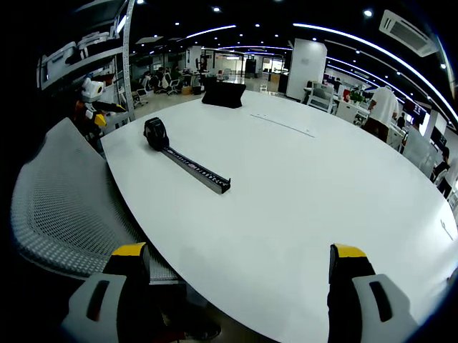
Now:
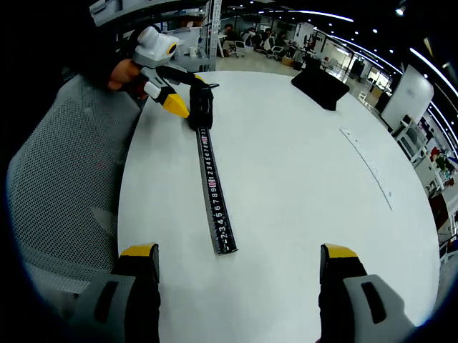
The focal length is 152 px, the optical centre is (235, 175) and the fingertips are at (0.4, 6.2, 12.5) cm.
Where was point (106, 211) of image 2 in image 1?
[118, 219]
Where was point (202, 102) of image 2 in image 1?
[155, 130]
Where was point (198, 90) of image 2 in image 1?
[149, 123]
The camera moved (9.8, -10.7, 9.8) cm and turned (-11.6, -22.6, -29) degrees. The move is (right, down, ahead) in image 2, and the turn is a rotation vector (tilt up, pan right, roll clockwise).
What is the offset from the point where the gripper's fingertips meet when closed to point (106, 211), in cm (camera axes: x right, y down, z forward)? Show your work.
Match in image 1: (118, 219)
Lens distortion: too large to triangulate
Depth by eye ≈ 18.5 cm
Right of the camera ≈ -21.8 cm
Down from the camera ≈ 6.1 cm
From the fingertips = (right, down, depth) − fingertips = (-21.8, 6.1, 18.5) − (0.4, 6.2, 12.5) = (-22.2, -0.1, 6.0) cm
Between the fingers? no
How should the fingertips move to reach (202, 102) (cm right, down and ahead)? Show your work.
Match in image 1: (155, 130)
Lens distortion: too large to triangulate
Depth by eye ≈ 25.9 cm
Right of the camera ≈ -6.2 cm
Down from the camera ≈ -13.8 cm
From the fingertips = (right, down, depth) − fingertips = (-6.2, -13.8, 25.9) − (0.4, 6.2, 12.5) = (-6.6, -20.0, 13.4) cm
Between the fingers? no
